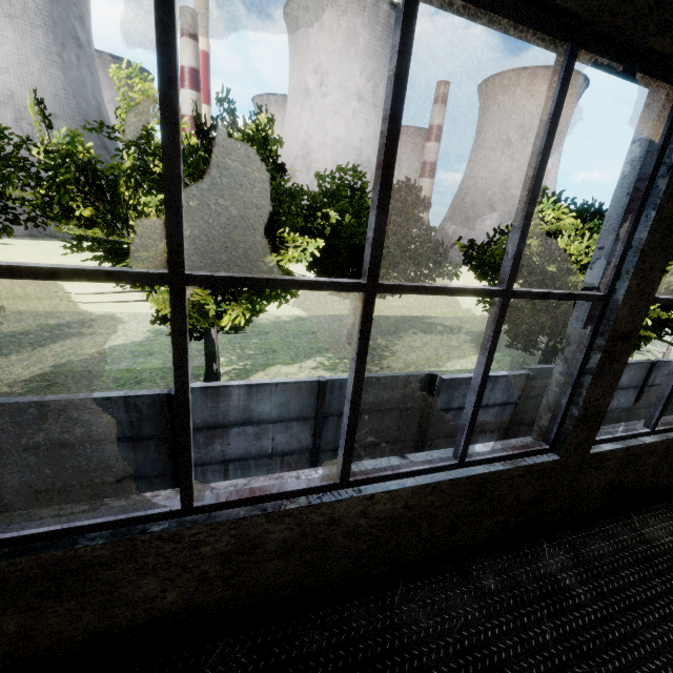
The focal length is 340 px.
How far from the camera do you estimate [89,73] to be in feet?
181

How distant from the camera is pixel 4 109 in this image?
4669 cm

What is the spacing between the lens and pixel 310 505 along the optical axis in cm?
204

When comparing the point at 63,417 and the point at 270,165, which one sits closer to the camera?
the point at 63,417

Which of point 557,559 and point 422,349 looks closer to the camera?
point 557,559

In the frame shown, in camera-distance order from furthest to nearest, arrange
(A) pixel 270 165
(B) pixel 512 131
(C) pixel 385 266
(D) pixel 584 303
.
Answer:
1. (B) pixel 512 131
2. (C) pixel 385 266
3. (A) pixel 270 165
4. (D) pixel 584 303

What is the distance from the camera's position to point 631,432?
3139 mm

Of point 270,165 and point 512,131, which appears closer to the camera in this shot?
point 270,165

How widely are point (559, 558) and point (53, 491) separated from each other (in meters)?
7.90

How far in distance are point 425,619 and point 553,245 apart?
1180cm

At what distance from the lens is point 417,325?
2658 centimetres

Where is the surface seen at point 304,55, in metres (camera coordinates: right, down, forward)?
(-5.89, -51.67, 61.81)

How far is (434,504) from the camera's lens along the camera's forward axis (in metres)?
2.42

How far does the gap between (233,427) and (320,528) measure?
5.33m

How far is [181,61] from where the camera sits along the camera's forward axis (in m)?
59.3

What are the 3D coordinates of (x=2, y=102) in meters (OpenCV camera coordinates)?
(-46.17, -32.35, 46.53)

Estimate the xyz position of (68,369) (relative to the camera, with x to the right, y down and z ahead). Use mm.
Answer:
(-11209, 1387, 14094)

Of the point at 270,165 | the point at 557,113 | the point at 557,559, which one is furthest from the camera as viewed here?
the point at 270,165

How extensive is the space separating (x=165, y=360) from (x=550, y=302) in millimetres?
16287

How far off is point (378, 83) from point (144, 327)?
2638 inches

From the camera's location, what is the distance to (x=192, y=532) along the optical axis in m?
1.83

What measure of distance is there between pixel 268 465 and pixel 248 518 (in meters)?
6.09

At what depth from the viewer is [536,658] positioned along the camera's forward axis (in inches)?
86.3
